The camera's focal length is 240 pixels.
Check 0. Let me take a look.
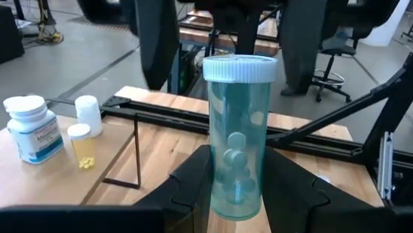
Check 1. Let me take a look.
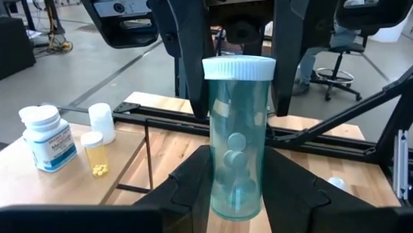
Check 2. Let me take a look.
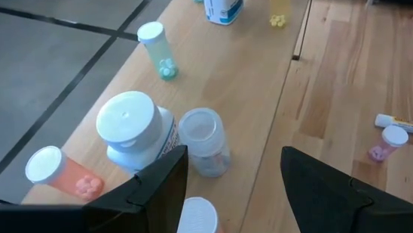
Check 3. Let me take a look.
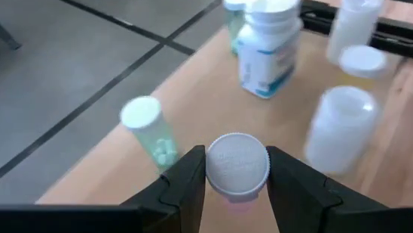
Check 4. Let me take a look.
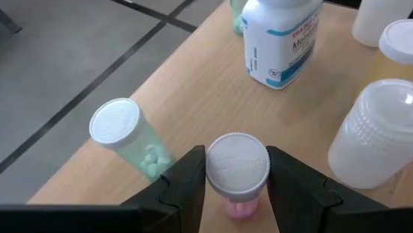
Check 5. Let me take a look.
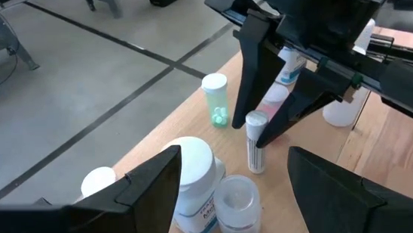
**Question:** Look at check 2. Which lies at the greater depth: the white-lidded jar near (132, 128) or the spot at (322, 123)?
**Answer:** spot at (322, 123)

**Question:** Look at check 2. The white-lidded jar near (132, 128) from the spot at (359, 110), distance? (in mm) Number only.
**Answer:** 371

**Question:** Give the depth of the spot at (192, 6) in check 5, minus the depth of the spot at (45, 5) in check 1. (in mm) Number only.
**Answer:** -958

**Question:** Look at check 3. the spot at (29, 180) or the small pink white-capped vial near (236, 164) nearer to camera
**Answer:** small pink white-capped vial near (236, 164)

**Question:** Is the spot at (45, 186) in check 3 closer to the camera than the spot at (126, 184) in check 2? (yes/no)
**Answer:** no

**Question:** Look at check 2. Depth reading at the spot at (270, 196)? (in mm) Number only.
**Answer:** 335

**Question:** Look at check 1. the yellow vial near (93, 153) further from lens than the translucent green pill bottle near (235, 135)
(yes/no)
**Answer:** yes

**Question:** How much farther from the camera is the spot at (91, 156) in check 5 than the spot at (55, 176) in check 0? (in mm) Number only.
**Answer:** 1263

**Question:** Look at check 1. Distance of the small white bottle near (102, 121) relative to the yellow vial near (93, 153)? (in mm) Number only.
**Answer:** 70

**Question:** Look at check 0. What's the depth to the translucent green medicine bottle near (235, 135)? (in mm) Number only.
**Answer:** 93

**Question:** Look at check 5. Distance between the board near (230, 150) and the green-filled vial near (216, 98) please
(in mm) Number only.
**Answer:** 58

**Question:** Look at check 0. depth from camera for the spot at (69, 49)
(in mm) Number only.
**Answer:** 3355

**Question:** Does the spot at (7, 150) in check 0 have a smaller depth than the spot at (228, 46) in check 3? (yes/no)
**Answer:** no

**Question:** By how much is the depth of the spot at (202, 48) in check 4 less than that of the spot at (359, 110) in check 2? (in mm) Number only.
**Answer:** 152

